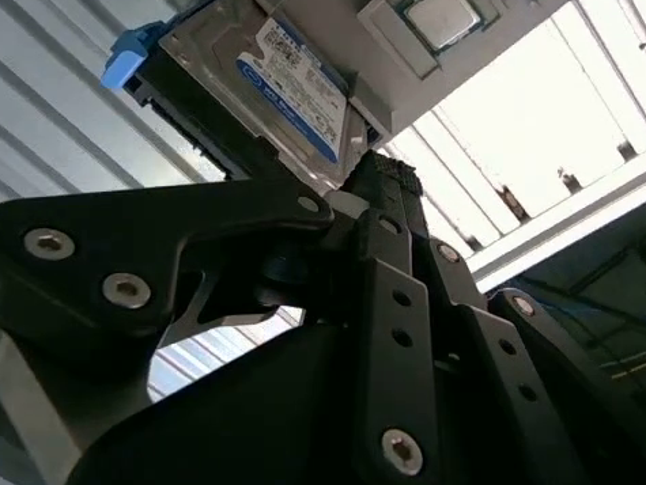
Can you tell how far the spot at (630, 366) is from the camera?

148 cm

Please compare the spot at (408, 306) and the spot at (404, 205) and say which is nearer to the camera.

the spot at (408, 306)

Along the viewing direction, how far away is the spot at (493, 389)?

9 cm

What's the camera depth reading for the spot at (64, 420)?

7 cm

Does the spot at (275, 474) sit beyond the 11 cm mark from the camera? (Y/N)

N

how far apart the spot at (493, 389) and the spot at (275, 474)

4 cm

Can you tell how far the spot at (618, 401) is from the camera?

10 cm

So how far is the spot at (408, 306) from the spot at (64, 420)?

5 cm

